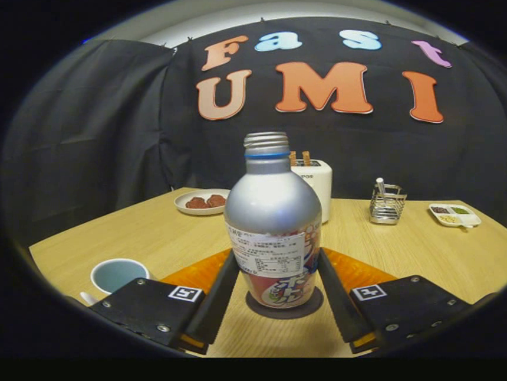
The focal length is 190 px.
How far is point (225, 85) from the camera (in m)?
0.779
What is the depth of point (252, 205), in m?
0.105
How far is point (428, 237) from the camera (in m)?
0.301
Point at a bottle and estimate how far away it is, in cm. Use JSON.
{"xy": [274, 210], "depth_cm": 10.2}
